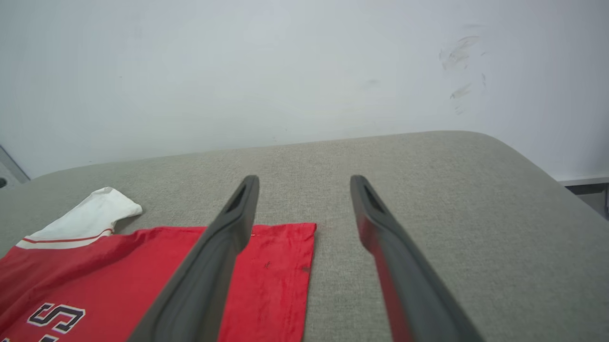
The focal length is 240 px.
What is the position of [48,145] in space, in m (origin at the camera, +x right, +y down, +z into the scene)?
(-0.868, -0.082, 0.751)

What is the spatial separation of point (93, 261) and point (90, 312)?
0.203 feet

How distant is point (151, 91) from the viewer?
0.614 meters

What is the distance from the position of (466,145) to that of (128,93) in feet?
2.650

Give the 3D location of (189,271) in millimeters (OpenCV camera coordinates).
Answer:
(-31, 28, 63)

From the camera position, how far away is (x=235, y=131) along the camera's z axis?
2.145 feet

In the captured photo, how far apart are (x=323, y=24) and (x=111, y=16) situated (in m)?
0.503

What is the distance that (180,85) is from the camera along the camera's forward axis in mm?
599

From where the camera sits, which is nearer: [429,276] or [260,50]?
[429,276]

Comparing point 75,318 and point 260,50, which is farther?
point 260,50

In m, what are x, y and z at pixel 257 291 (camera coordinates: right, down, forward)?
(-0.043, 0.114, 0.214)

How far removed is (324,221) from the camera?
27.6cm

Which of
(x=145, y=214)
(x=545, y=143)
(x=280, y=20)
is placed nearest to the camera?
(x=145, y=214)

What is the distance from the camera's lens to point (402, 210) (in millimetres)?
275

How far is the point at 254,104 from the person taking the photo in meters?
0.610

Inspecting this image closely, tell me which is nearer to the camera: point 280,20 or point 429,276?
point 429,276

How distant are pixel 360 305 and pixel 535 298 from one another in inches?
5.74

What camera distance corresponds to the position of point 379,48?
51.9 cm

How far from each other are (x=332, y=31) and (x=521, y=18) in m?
0.398

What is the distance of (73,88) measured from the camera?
24.82 inches

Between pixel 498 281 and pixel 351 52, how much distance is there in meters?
0.499

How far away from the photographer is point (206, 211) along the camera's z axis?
318 mm

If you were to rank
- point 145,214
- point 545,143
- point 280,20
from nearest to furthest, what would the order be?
1. point 145,214
2. point 280,20
3. point 545,143
